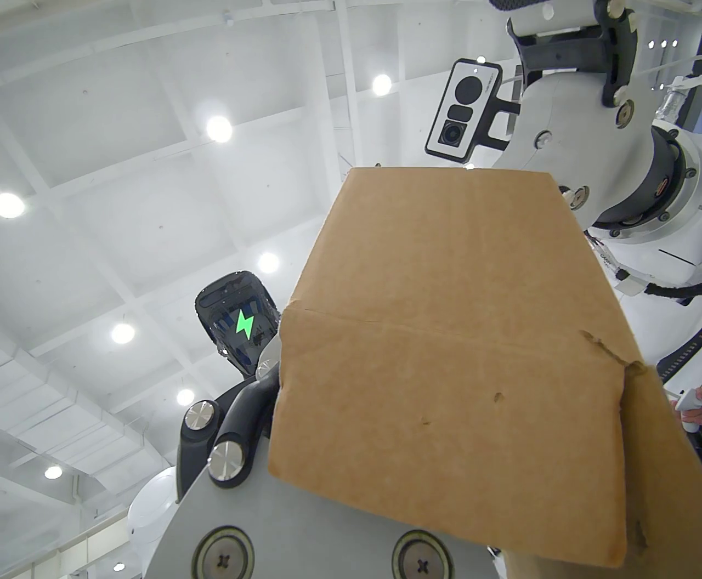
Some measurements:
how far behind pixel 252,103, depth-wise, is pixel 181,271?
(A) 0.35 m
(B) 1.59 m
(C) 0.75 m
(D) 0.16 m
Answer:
C
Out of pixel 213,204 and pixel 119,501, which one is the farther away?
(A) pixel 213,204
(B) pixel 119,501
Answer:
B
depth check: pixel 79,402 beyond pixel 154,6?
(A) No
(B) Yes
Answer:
B
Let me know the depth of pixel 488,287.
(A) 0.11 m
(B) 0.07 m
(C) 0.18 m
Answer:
B
